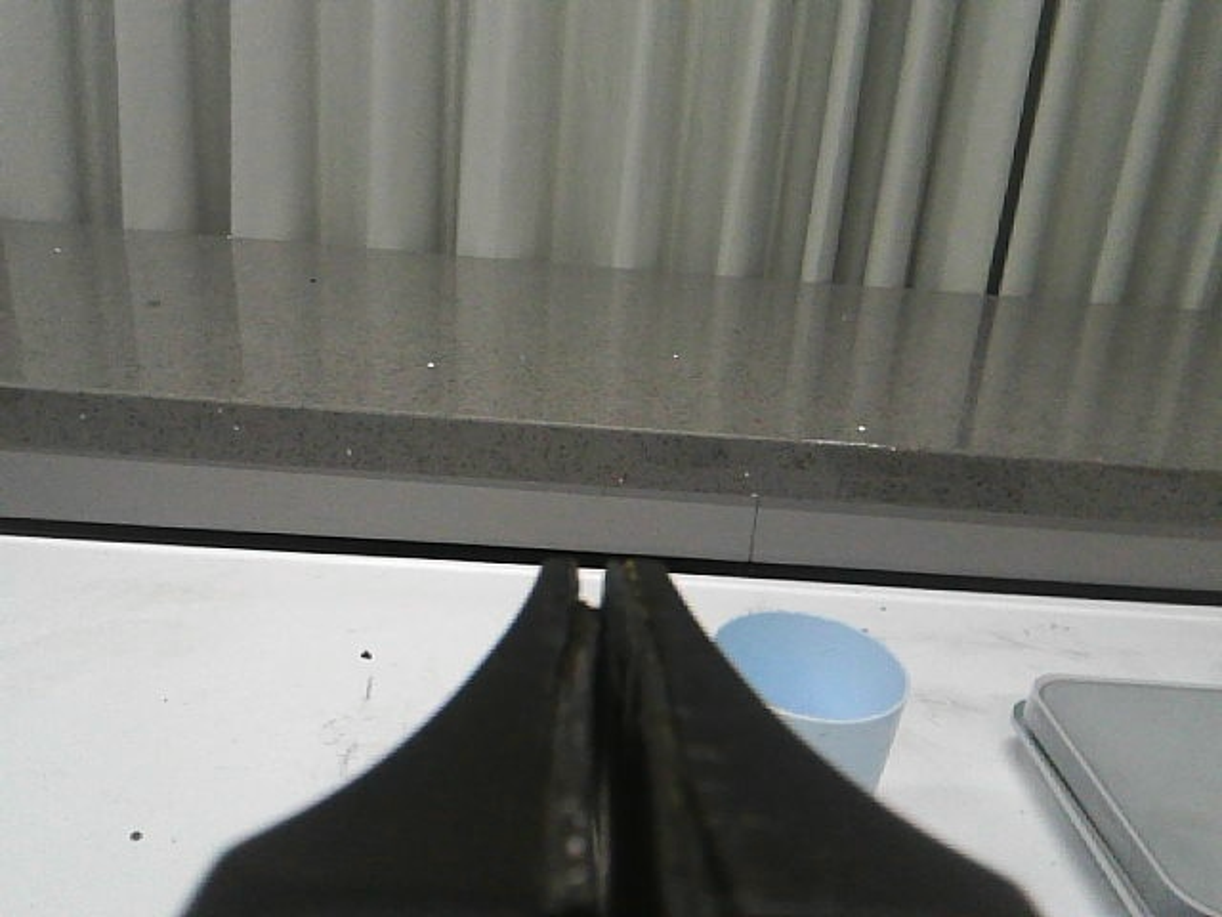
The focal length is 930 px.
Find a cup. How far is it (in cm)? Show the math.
Position in the image: (825, 677)
Endpoints: (762, 612), (891, 742)
Span in the image = √((891 − 762)² + (742 − 612)²) = 183 px
Actual span ≈ 7.5 cm
Distance from the camera = focal length × actual span / span in the image = 930 × 7.5 / 183 = 38.1 cm
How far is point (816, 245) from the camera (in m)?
1.023
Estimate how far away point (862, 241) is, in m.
1.044
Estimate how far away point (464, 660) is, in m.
0.489
